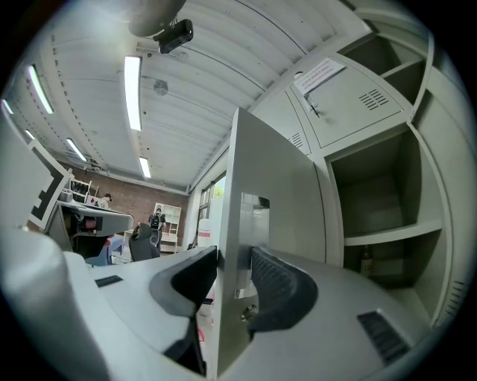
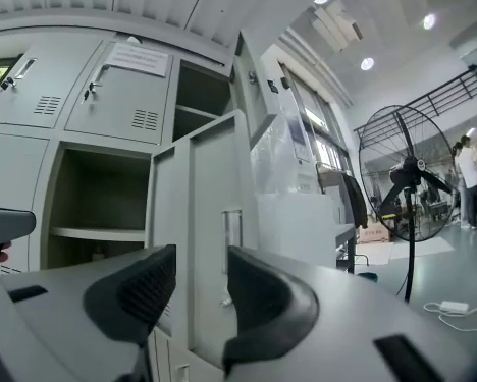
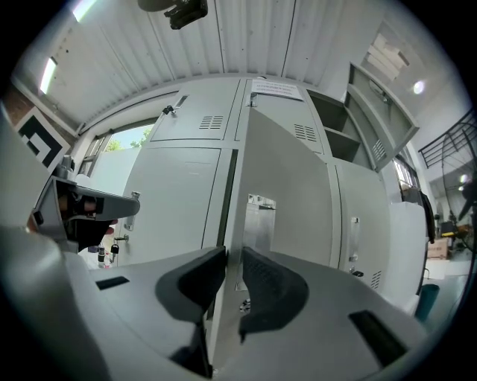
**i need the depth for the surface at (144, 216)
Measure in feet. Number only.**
0.8

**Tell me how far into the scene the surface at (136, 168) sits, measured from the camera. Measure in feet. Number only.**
0.9

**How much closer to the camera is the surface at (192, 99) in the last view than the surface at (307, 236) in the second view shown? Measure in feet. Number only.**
0.8

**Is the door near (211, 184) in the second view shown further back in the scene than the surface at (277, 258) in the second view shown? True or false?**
true

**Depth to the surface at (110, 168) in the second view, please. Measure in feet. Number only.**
1.4

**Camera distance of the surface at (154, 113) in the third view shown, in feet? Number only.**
4.4

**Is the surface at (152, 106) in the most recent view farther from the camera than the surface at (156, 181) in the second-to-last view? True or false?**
true

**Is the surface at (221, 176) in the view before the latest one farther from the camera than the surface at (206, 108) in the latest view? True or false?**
false

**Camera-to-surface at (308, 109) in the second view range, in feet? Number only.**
11.4

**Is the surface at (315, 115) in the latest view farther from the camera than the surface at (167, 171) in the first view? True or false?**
false

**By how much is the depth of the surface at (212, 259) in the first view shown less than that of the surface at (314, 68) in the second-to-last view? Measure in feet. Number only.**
11.6

